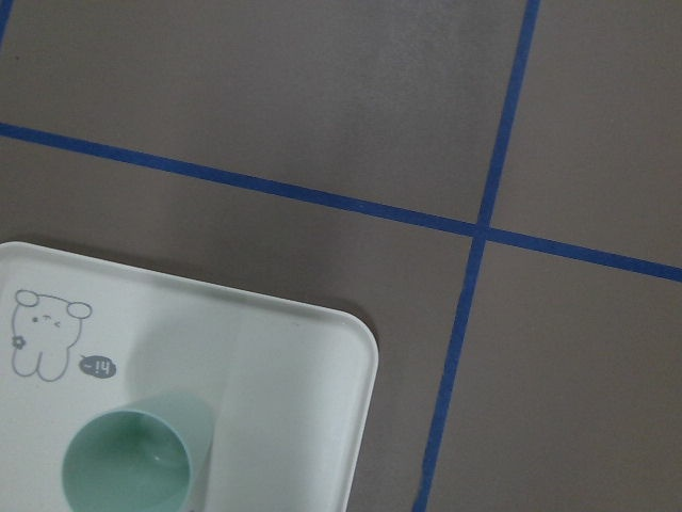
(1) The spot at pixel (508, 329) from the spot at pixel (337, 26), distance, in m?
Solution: About 0.267 m apart.
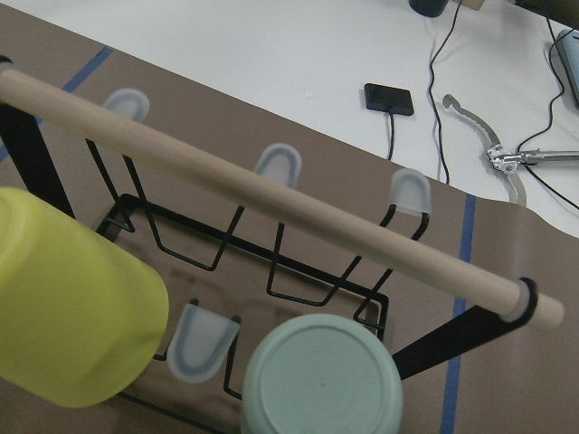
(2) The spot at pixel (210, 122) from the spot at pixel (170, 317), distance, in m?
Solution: About 0.196 m apart.
